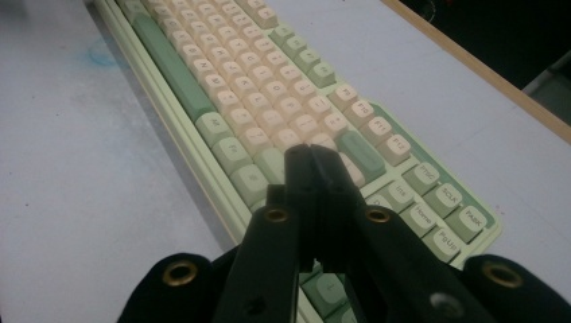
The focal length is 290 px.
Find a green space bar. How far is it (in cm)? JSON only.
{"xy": [193, 98], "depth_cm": 19.8}
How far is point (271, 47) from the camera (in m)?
0.243
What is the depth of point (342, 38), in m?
0.357
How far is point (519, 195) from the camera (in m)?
0.264
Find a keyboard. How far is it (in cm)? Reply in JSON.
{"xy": [251, 97], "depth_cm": 20.9}
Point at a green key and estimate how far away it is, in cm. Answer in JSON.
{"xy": [353, 146], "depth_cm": 19.7}
